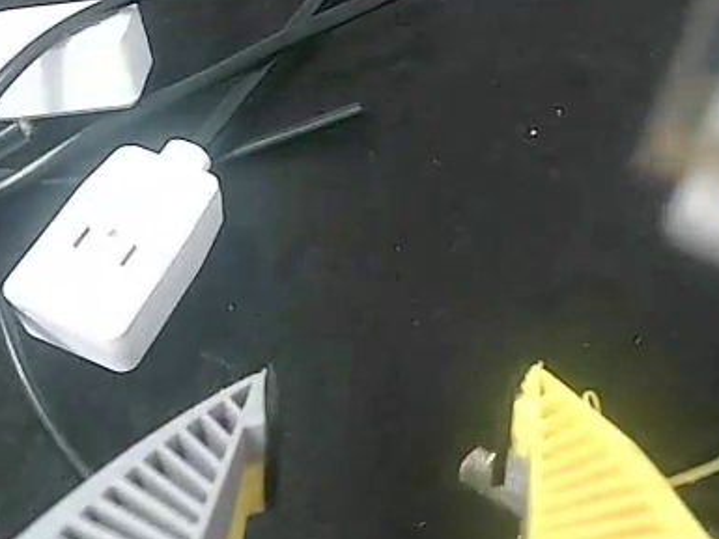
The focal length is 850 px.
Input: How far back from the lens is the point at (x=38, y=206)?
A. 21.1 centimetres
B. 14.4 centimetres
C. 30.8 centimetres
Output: A
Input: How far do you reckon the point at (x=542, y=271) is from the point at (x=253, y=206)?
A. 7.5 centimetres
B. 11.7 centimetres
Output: A
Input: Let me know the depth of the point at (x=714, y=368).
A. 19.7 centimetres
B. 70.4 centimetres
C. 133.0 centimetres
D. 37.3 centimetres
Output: A
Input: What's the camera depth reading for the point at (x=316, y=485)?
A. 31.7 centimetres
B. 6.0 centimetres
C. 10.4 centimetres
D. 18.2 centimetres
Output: D
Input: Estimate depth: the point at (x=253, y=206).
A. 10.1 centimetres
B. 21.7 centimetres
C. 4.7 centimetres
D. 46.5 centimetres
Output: B
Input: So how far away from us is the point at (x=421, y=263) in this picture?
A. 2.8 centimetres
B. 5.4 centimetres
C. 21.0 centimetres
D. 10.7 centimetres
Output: C
